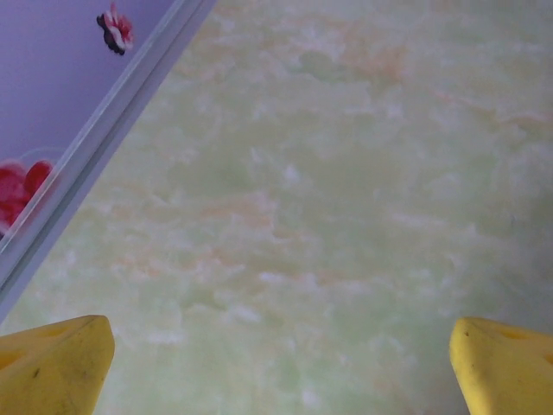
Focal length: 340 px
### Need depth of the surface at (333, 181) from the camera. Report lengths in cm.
22.4 cm.

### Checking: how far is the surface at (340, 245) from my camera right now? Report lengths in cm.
20.5 cm.

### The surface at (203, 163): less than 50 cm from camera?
Yes.

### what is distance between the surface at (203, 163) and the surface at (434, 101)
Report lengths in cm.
17.0 cm.

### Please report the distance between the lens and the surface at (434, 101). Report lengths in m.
0.240 m.

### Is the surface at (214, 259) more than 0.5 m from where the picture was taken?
No.

